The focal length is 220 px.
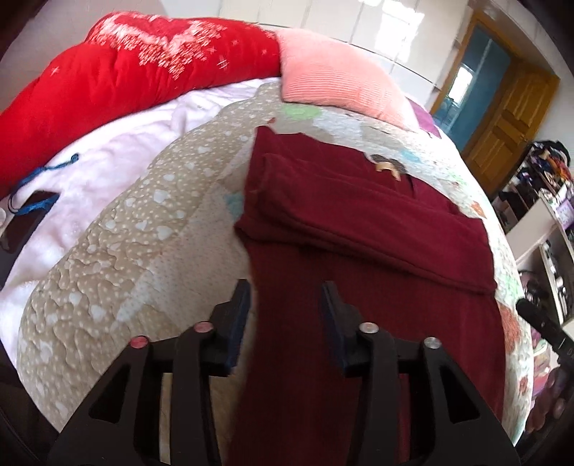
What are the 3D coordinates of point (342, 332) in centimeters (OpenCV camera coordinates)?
(2.2, 3.7, 7.6)

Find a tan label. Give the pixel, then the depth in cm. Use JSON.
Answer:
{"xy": [387, 166], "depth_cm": 32.0}

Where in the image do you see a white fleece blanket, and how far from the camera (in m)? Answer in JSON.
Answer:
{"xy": [107, 155], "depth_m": 0.233}

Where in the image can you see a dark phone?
(24, 222)

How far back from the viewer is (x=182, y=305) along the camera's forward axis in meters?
0.143

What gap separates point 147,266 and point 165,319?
4.7 centimetres

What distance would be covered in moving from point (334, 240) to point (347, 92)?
0.431 metres

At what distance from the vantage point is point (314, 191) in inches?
8.51

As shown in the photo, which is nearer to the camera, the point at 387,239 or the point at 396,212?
the point at 387,239

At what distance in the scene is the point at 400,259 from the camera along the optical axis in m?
0.188

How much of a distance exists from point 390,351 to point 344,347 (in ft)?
0.056

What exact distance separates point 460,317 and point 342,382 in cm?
16.3

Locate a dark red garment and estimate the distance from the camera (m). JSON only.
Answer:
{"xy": [358, 230], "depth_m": 0.193}

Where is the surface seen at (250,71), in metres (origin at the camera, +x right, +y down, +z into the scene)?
(-0.089, -0.437, 0.468)

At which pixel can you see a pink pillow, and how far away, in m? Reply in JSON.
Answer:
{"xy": [333, 79], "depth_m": 0.401}

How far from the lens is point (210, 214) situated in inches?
8.05

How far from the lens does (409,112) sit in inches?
18.87

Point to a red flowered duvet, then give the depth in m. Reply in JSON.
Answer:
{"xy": [125, 82], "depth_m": 0.221}

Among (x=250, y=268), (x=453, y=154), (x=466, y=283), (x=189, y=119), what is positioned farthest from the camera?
(x=453, y=154)

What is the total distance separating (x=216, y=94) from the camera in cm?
42.3

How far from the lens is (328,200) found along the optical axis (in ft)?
0.707

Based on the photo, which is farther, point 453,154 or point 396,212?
point 453,154

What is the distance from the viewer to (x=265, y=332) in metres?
0.139
